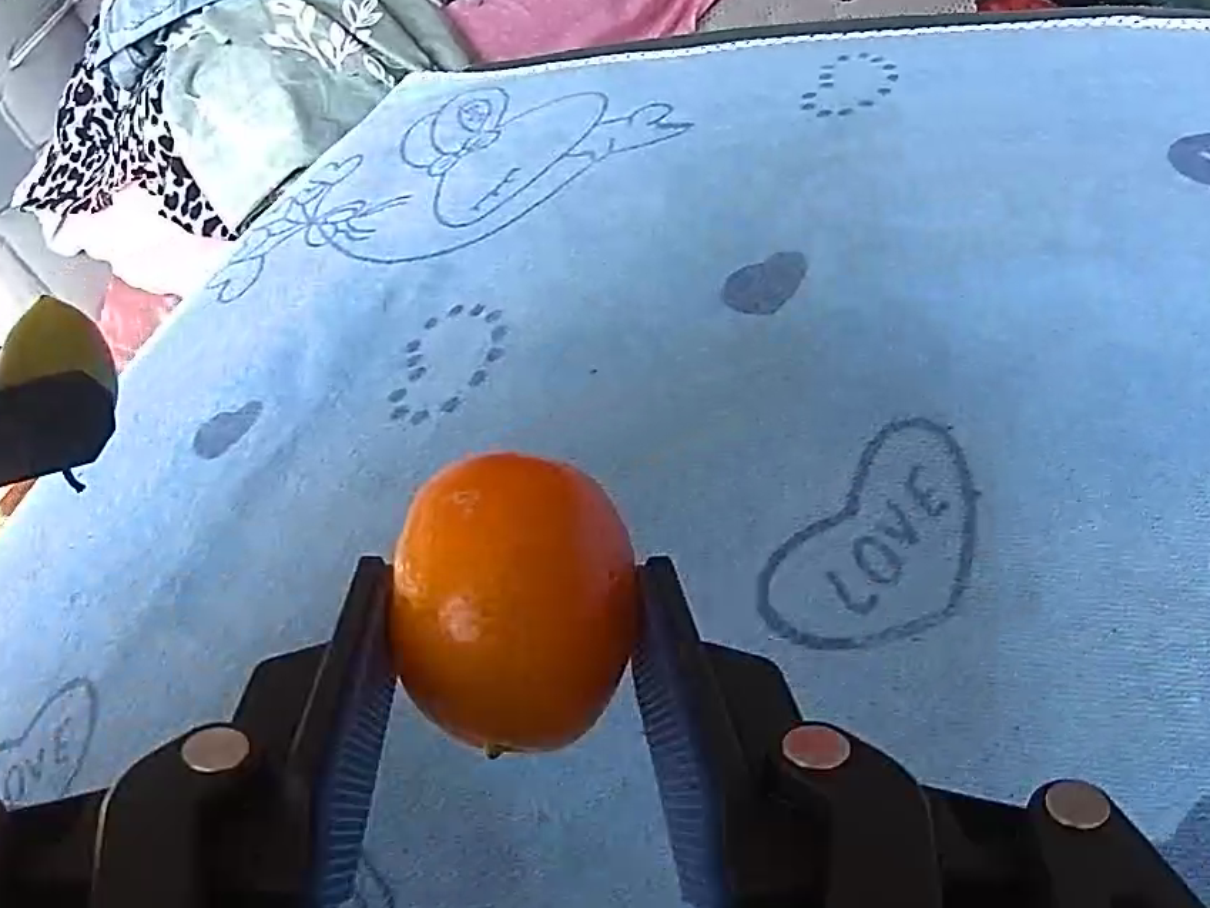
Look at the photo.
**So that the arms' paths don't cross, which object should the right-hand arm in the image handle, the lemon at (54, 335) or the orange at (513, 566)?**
the orange

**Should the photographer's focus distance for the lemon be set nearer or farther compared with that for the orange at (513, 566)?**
farther

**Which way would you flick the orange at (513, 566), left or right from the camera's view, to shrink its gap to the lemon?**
left

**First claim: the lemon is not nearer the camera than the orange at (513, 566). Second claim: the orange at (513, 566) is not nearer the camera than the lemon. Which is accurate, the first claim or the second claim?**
the first claim

